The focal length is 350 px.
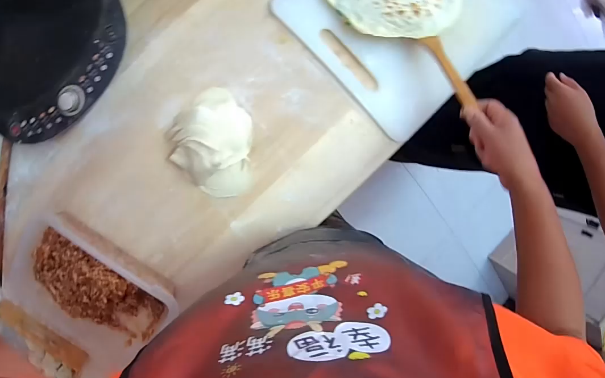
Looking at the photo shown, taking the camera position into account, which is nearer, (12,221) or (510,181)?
(510,181)

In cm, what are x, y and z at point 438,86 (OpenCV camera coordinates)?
(21.6, -16.1, 50.5)

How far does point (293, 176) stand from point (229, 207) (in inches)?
4.24

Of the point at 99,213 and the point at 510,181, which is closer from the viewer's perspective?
the point at 510,181

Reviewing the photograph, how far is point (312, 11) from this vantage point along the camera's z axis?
0.474 metres

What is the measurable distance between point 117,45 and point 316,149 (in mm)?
322

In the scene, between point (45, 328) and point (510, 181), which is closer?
point (510, 181)

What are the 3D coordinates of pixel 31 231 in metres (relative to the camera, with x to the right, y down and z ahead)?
(-0.429, 0.064, 0.429)

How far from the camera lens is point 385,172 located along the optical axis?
1.486 m

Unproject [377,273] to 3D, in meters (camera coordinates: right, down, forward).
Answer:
(0.071, 0.079, 0.316)

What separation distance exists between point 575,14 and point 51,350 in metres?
1.218

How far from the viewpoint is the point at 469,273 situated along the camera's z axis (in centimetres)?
143.7

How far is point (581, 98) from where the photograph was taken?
15.78 inches

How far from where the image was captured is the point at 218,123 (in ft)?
1.451

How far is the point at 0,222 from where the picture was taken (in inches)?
16.93

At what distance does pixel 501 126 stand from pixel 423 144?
0.483m

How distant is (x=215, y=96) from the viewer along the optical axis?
1.574ft

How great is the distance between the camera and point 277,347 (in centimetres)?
22.8

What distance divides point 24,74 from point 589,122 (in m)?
0.841

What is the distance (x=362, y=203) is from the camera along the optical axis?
4.552ft

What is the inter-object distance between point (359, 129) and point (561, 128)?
0.338m
